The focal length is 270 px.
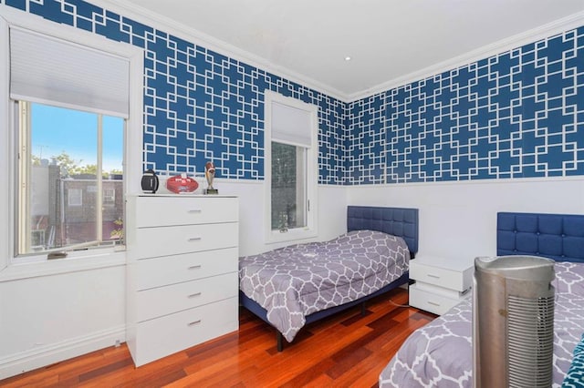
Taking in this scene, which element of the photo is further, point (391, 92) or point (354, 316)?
point (391, 92)

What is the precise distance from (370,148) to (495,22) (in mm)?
1871

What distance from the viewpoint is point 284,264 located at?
2.55 m

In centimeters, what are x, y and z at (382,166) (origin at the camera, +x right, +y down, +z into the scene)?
(128, -39, 376)

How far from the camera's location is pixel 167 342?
2.04 metres

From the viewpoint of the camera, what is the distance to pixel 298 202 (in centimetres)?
379

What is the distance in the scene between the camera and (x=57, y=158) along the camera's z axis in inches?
81.9

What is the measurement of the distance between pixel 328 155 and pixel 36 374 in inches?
145

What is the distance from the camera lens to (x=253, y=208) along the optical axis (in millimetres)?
3109

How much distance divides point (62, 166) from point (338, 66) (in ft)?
9.74

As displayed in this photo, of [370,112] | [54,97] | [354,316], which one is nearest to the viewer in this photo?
[54,97]

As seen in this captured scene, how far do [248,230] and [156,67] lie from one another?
1.85 metres

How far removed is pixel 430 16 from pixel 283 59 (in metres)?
1.52

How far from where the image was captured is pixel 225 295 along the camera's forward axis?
237cm

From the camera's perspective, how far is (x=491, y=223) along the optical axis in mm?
2779

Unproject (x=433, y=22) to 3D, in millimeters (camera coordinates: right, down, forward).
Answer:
(1291, -1565, 2430)

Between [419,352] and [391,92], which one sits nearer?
[419,352]

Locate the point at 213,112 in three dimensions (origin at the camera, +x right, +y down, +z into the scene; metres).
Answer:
(-0.82, -0.86, 2.80)

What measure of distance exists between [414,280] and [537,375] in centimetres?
279

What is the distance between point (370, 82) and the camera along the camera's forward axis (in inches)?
146

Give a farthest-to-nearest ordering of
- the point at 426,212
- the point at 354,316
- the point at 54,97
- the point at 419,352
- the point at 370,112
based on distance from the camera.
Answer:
the point at 370,112, the point at 426,212, the point at 354,316, the point at 54,97, the point at 419,352

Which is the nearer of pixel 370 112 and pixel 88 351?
pixel 88 351

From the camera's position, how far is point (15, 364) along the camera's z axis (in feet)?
5.99
